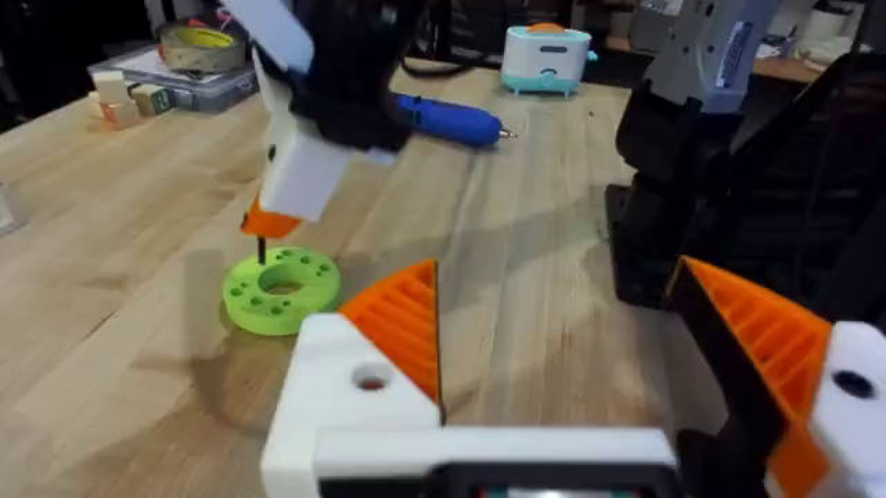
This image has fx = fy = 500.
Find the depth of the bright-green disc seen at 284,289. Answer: 16.0 inches
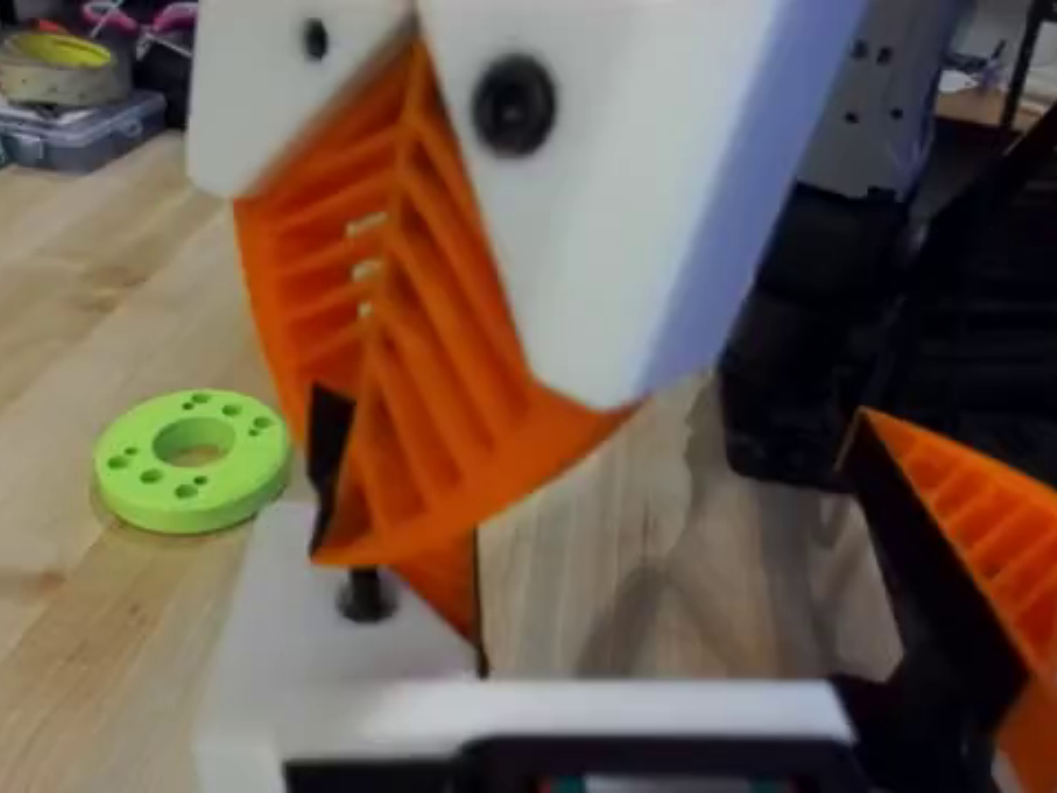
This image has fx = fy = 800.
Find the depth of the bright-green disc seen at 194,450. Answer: 15.8 inches
